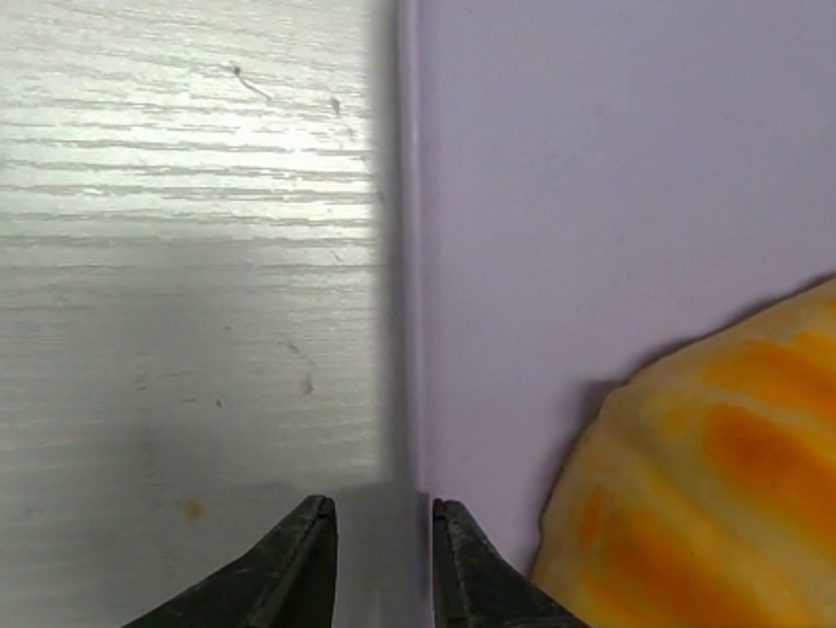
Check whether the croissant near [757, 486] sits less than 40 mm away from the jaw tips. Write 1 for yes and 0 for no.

0

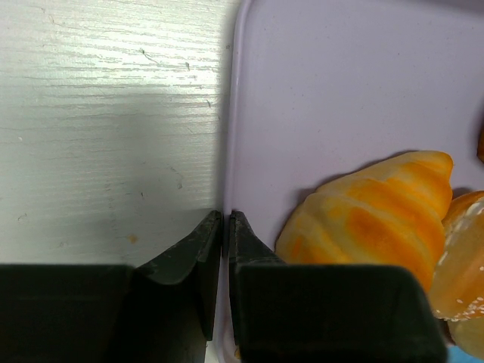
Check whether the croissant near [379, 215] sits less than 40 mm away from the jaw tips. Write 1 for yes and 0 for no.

0

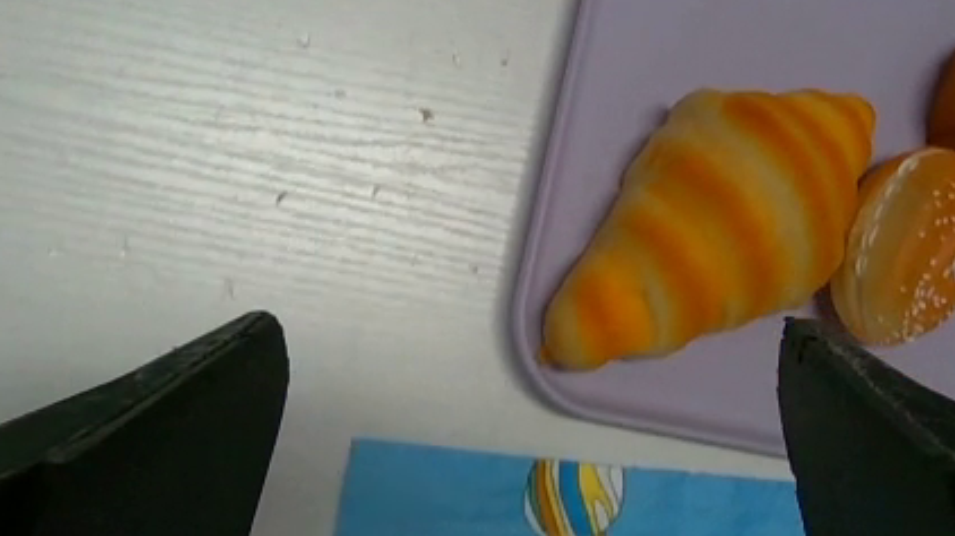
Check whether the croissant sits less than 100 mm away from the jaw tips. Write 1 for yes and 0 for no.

0

